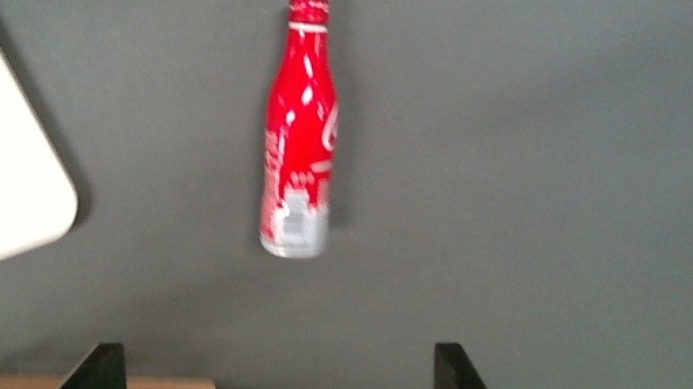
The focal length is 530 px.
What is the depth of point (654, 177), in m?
0.431
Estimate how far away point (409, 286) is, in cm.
45.4
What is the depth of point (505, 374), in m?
0.488
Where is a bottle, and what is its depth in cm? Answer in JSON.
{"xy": [302, 104], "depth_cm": 36.1}
